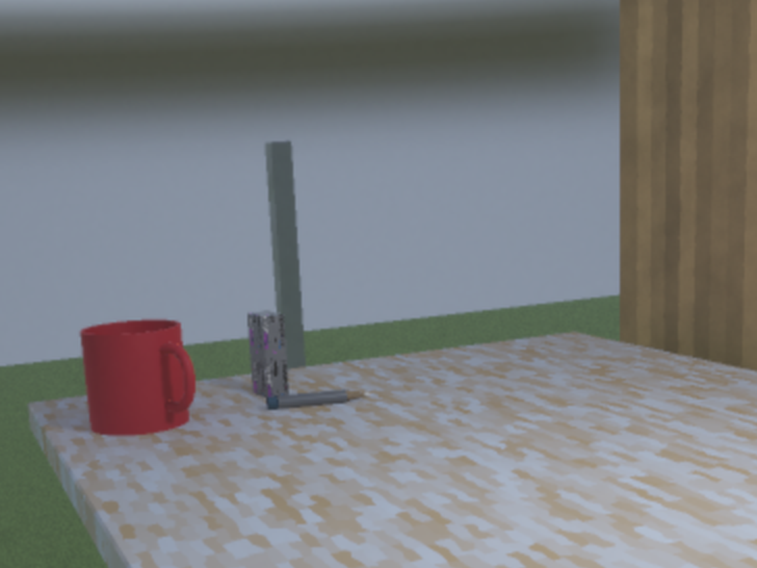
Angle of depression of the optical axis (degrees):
6 degrees
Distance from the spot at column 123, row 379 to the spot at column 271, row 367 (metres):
0.17m
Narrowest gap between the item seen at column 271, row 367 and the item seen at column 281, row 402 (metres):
0.04m
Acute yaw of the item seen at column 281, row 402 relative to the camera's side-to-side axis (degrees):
12 degrees
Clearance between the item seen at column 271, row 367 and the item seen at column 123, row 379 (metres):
0.09m
